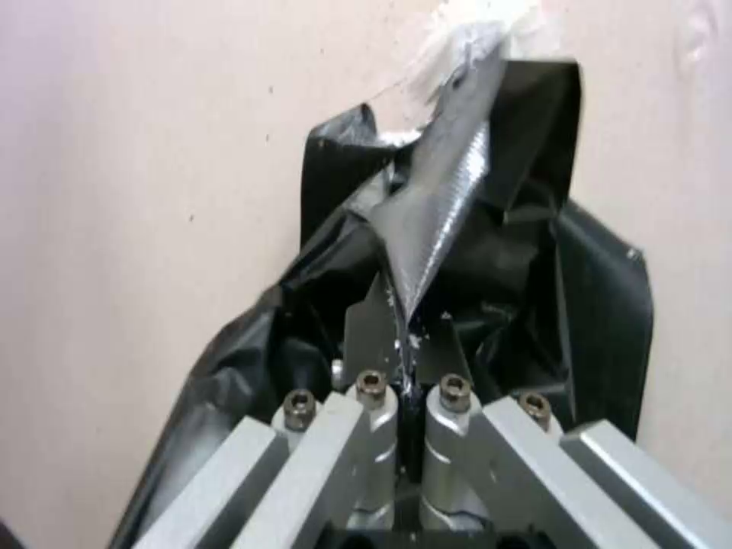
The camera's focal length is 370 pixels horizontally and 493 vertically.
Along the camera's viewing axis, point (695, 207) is two hundred thirty-seven millimetres out.
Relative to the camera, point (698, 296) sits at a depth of two hundred forty-one millimetres.
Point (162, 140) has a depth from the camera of four hundred eighty-eight millimetres.
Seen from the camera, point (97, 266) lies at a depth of five hundred ninety-eight millimetres.
